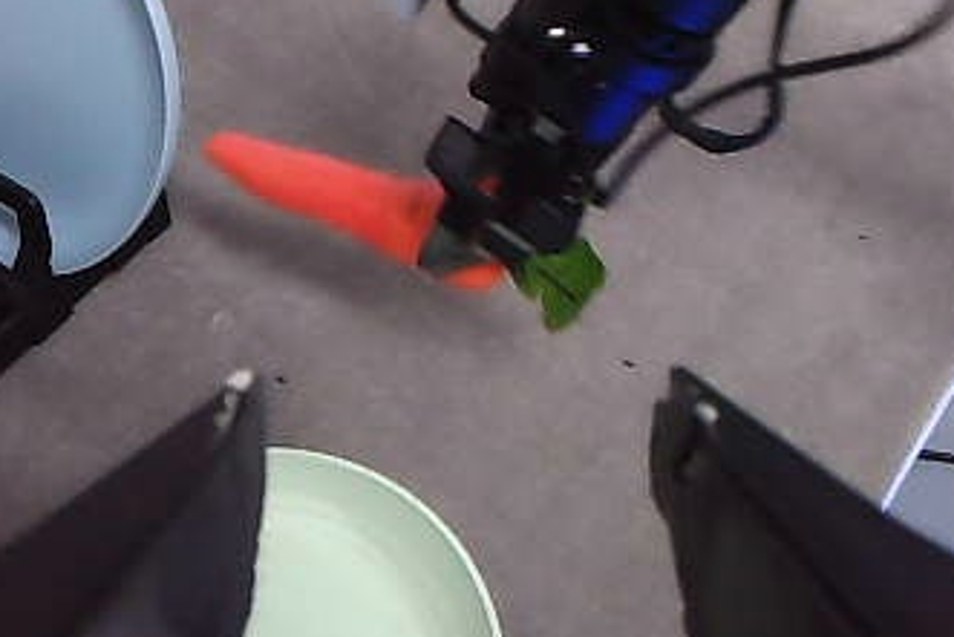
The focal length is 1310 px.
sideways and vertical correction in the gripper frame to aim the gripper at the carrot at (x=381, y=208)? left by 3.6 centimetres, down by 14.7 centimetres
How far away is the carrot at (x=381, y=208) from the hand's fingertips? roughly 42.9 centimetres
